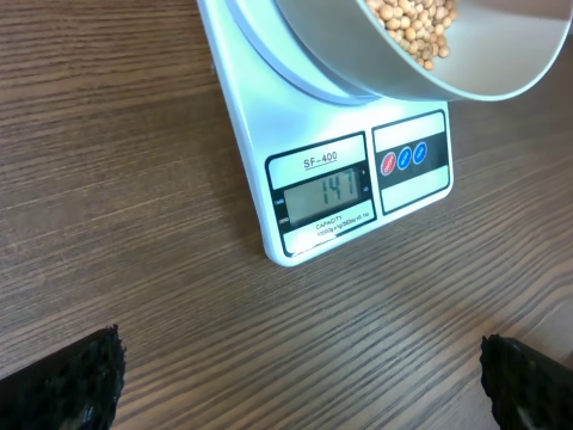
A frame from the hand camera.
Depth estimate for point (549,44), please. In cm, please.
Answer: Approx. 17.4 centimetres
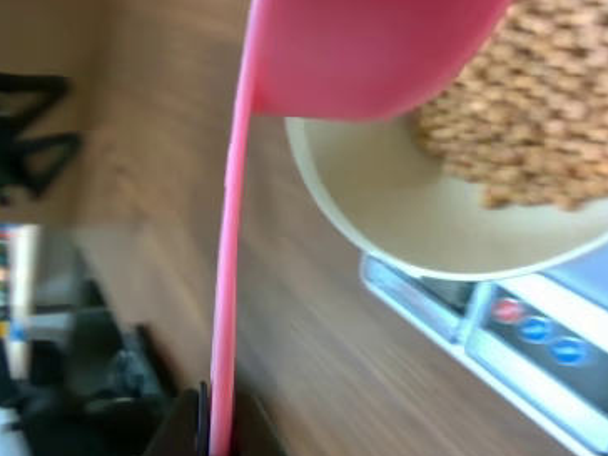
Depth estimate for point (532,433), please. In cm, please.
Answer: Approx. 26.2 centimetres
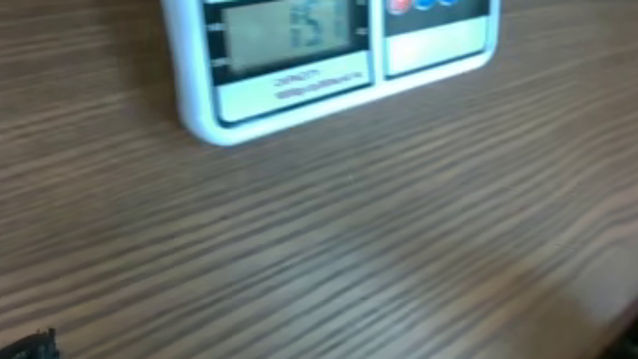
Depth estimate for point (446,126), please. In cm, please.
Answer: Approx. 27.2 centimetres
